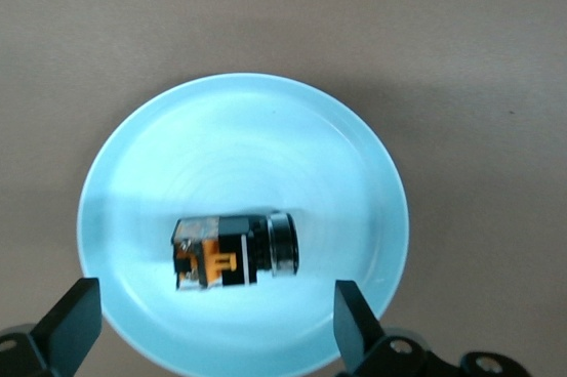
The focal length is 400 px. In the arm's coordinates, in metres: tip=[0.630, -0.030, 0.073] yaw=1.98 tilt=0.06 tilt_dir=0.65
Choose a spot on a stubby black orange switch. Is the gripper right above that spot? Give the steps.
Stubby black orange switch: at (234, 254)
Going straight down, the gripper lands at: (221, 258)
Offset right in the image ≈ 0.006 m
Offset up in the image ≈ 0.002 m
Image right, in the arm's axes = (cos(yaw), sin(yaw)) = (cos(1.98), sin(1.98)) = (-0.398, 0.917)
Image up, in the arm's axes = (-sin(yaw), cos(yaw)) = (-0.917, -0.398)
Move = offset right × image right + offset up × image up = 0.006 × (-0.398, 0.917) + 0.002 × (-0.917, -0.398) = (-0.004, 0.005) m
New position = tip + move = (0.630, -0.030) + (-0.004, 0.005) = (0.626, -0.025) m
Distance to move = √((-0.004)² + 0.005²) = 0.006 m
Lined up (within 0.02 m)? 0.006 < 0.02, so yes
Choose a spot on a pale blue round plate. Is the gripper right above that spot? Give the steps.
Pale blue round plate: at (136, 178)
Going straight down, the gripper lands at: (221, 258)
Offset right in the image ≈ -0.049 m
Offset up in the image ≈ 0.038 m
Image right, in the arm's axes = (cos(yaw), sin(yaw)) = (cos(1.98), sin(1.98)) = (-0.398, 0.917)
Image up, in the arm's axes = (-sin(yaw), cos(yaw)) = (-0.917, -0.398)
Move = offset right × image right + offset up × image up = -0.049 × (-0.398, 0.917) + 0.038 × (-0.917, -0.398) = (-0.015, -0.060) m
New position = tip + move = (0.630, -0.030) + (-0.015, -0.060) = (0.615, -0.090) m
Distance to move = √((-0.015)² + (-0.060)²) = 0.062 m
Lined up (within 0.02 m)? 0.062 ≥ 0.02, so no
